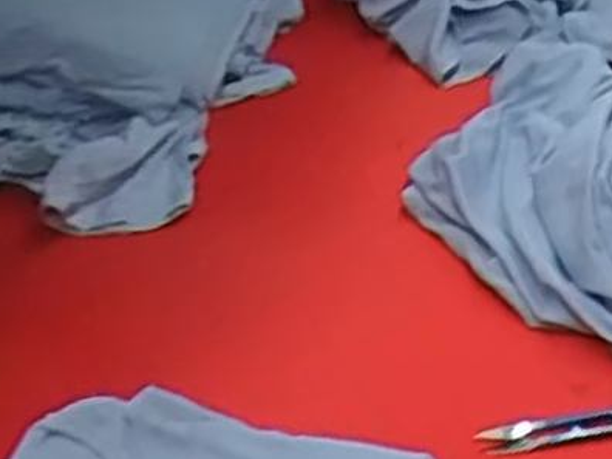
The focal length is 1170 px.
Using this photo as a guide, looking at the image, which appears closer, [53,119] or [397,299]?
[397,299]

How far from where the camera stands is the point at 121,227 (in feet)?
3.381

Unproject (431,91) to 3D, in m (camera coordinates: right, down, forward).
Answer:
(0.133, -0.145, 1.228)

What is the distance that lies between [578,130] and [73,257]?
434 mm

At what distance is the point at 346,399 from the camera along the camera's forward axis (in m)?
0.904

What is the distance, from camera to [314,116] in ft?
3.933

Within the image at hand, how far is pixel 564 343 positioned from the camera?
2.753ft

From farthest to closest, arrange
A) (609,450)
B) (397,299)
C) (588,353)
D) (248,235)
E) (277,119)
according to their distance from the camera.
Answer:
1. (277,119)
2. (248,235)
3. (397,299)
4. (588,353)
5. (609,450)

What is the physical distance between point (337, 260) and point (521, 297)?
0.719 ft

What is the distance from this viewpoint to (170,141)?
1086 mm

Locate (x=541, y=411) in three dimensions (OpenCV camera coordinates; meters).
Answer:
(0.164, 0.127, 0.799)

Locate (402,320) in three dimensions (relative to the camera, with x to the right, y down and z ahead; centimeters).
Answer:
(7.6, 7.2, 92.2)

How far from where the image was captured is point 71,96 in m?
1.132

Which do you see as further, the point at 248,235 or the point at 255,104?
the point at 255,104

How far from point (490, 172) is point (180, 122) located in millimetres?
312

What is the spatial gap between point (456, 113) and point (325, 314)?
0.320 meters

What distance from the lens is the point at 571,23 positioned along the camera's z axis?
1.250 m

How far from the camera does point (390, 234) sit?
1057 mm

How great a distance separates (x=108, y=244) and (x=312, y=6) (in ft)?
1.504

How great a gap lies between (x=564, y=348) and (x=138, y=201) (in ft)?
1.318

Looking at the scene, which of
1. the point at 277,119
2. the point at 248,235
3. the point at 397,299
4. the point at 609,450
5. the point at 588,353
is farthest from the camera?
the point at 277,119

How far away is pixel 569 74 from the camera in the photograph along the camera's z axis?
3.484 ft

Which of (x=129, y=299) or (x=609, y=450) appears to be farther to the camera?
(x=129, y=299)
